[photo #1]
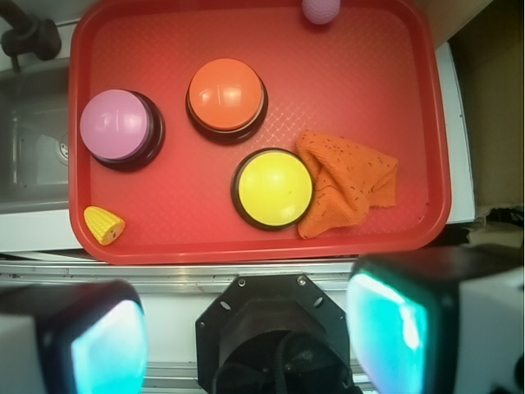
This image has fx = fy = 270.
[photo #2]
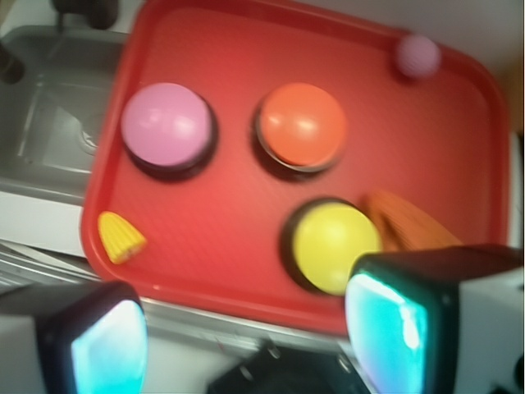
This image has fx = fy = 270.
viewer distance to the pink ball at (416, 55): 25.9 cm.
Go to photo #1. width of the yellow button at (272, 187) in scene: 8.2 cm.
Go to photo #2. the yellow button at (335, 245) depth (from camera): 22.2 cm.
